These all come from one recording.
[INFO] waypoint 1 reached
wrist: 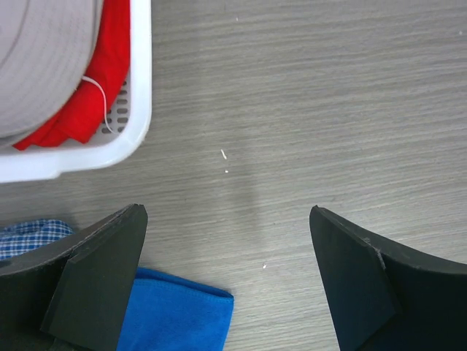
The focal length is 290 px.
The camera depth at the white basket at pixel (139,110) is 186 mm.
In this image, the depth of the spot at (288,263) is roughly 286 mm.
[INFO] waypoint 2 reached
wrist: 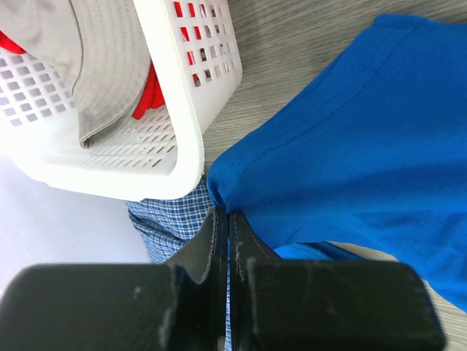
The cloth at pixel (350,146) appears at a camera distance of 169 mm.
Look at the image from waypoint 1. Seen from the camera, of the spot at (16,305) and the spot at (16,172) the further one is the spot at (16,172).
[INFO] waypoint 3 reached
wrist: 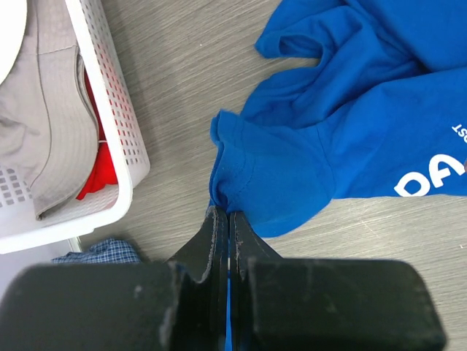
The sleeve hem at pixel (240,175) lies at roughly 158 mm from the camera.
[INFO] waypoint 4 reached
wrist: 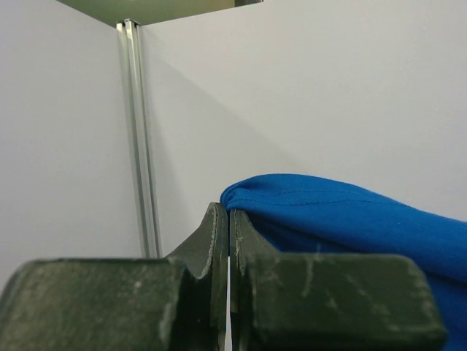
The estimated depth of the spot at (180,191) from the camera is 548 mm.
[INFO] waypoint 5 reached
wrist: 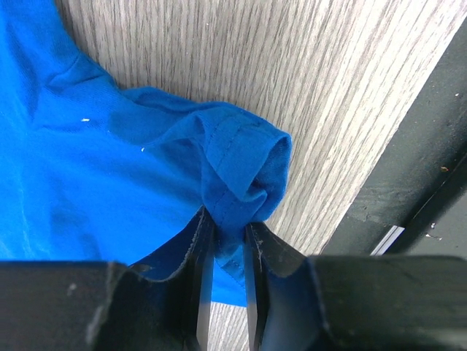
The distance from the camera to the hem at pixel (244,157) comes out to 104 mm.
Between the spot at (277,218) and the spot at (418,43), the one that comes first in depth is the spot at (418,43).
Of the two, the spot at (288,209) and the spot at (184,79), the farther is the spot at (288,209).
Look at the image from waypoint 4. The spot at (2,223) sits 337 mm from the camera.
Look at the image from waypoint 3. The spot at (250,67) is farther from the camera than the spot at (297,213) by 137 mm.
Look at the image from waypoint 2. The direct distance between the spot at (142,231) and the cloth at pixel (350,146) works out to 226 mm.
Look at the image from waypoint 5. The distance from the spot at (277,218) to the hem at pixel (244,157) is 57 mm.
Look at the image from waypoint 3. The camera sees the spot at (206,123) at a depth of 348 mm.
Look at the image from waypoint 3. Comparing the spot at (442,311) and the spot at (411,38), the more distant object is the spot at (442,311).
